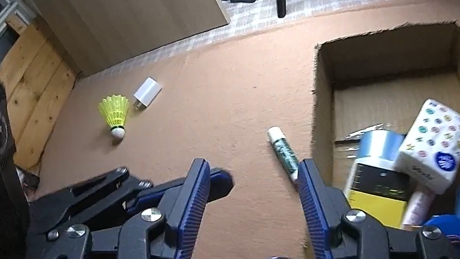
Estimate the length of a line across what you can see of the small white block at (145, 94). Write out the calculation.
Actual size ≈ 4.9 cm
Opposite edges: (139, 102), (156, 81)
Size in the image = √((156 - 139)² + (102 - 81)²) = 27 px
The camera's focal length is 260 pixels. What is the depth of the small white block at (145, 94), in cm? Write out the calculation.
Depth = focal length · actual size / size in the image = 260 · 4.9 / 27 = 47.2 cm
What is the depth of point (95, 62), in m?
0.672
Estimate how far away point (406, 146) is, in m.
0.178
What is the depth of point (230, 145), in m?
0.325
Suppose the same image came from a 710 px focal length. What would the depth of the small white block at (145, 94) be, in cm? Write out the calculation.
Depth = focal length · actual size / size in the image = 710 · 4.9 / 27 = 128.9 cm
